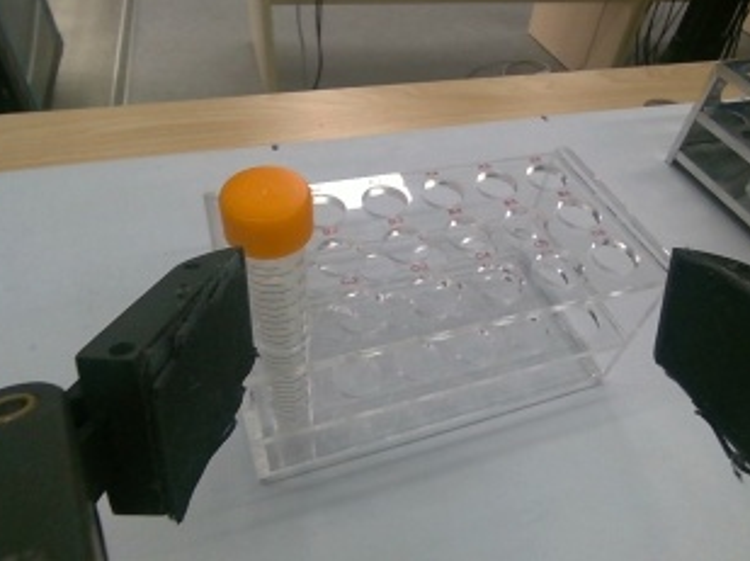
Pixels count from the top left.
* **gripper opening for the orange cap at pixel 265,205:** 2 centimeters.
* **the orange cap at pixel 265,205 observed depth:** 12 centimeters.
